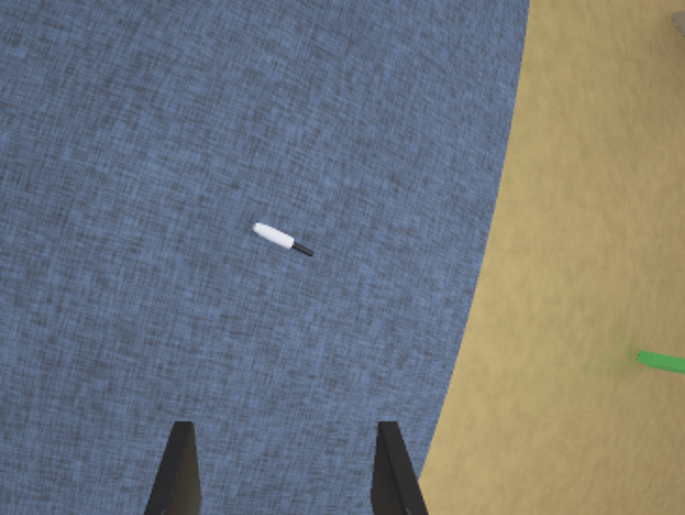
### From where the camera sits, does the point at 431,165 lie nearer than the plug seen at 279,238?
no

### Estimate the distance that separates the plug seen at 279,238 and the point at 566,474. Give it in centimeters. Tell me briefly.
About 181.0 cm, straight-line.

### the point at 669,132 vs the point at 285,508, which is further away
Answer in a sentence.
My answer is the point at 669,132.

### What distance is the point at 566,474 from the camera at in centimeters? Tell me briefly.
About 170.3 cm from the camera.

